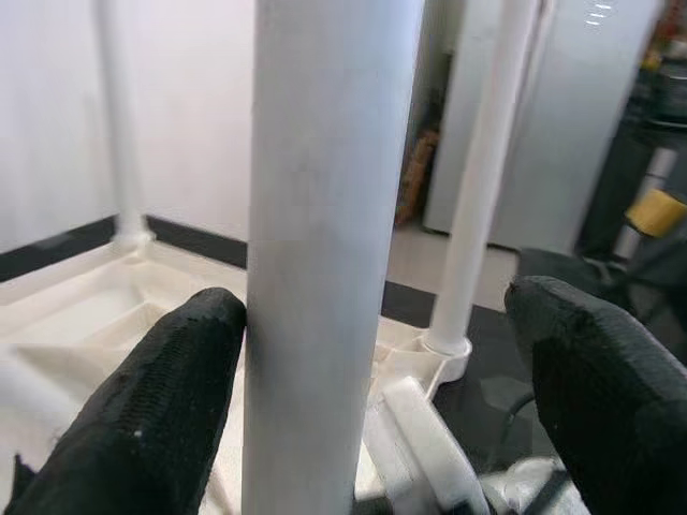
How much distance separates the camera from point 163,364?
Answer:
65mm
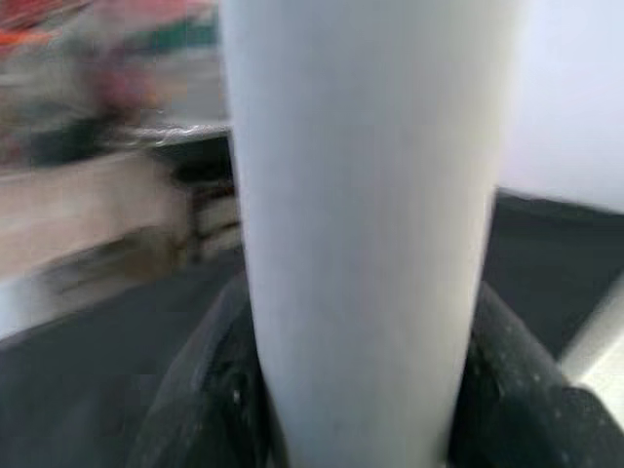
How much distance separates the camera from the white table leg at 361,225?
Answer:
52mm
